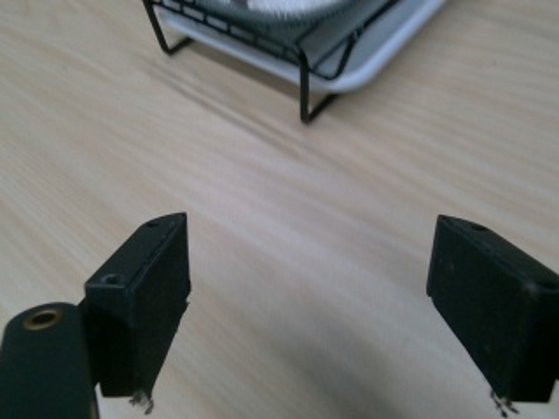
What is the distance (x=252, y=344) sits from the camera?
14.0cm

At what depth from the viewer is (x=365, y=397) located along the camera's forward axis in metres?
0.129

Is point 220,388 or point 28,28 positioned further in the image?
point 28,28

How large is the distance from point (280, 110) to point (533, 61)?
0.472 ft

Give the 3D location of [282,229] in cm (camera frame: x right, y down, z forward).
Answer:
(0.1, 0.9, 16.4)

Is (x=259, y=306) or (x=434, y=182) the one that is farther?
(x=434, y=182)

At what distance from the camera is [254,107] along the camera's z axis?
205 millimetres

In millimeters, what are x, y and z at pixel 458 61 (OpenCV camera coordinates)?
(101, -84, 216)

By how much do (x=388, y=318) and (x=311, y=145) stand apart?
8.9 cm

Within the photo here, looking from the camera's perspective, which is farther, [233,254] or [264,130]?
[264,130]

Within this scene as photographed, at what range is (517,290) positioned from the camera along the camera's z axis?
0.228 feet

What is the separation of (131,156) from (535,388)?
0.598ft

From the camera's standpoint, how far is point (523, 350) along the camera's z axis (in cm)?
6.9

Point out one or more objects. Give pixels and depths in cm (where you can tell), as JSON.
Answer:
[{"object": "white tray", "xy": [392, 48], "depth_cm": 19.1}, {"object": "wire rack", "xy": [308, 65]}]

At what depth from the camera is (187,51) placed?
23.5 cm

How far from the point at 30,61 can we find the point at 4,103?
0.126 feet

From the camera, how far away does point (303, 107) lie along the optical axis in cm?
18.4

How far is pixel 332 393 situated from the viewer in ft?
0.426
